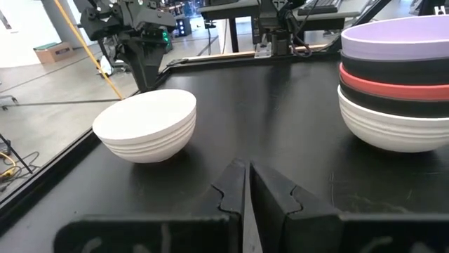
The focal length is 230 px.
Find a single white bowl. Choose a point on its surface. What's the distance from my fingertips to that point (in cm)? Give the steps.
Where the fingertips would meet: pixel (247, 168), depth ≈ 11.0 cm
Single white bowl: pixel (146, 123), depth ≈ 39.9 cm
Forward = object depth - fingertip depth = 39.9 - 11.0 = 28.9 cm
Right of the fingertips ≈ -15.1 cm
Down from the fingertips ≈ -2.8 cm
Total distance = sqrt(forward^2 + right^2 + down^2) = sqrt(28.9^2 + (-15.1)^2 + (-2.8)^2) = 32.7 cm
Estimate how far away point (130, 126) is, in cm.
38.4
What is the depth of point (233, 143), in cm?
36.8
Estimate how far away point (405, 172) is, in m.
0.269
